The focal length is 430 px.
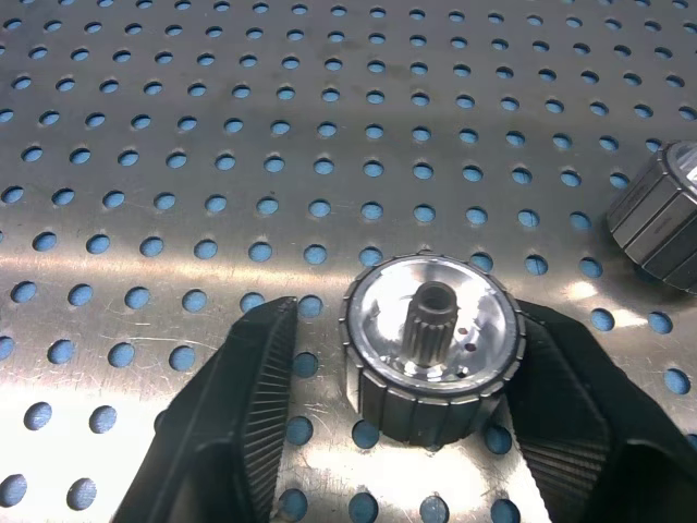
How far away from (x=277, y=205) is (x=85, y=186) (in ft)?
0.202

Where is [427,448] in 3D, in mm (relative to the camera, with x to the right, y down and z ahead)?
(20, 44, 101)

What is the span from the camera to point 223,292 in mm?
120

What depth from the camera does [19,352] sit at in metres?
0.108

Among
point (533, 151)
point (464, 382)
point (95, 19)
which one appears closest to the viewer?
point (464, 382)

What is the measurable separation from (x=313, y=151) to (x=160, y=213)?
5.3 centimetres

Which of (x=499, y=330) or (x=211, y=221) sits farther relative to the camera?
(x=211, y=221)

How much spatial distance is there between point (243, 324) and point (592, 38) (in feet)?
0.619

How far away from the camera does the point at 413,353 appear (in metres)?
0.084

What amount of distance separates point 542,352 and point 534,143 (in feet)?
0.308

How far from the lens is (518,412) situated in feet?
0.287

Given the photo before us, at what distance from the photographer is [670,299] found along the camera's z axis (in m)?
0.121

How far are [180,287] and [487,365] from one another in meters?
0.083

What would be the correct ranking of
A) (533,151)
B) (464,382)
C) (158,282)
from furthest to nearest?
(533,151) > (158,282) > (464,382)

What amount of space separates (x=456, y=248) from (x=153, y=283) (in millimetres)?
88

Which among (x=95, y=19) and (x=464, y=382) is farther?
(x=95, y=19)

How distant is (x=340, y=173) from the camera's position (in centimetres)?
14.1

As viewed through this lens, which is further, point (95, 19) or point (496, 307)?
point (95, 19)

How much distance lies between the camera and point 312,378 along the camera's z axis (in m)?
0.108

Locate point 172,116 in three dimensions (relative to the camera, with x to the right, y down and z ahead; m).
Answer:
(-0.060, -0.051, 0.152)

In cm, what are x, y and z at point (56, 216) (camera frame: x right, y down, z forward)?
(-8.7, -1.3, 13.0)

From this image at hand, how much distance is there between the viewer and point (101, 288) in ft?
0.389

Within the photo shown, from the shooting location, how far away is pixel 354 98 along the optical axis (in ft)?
0.517
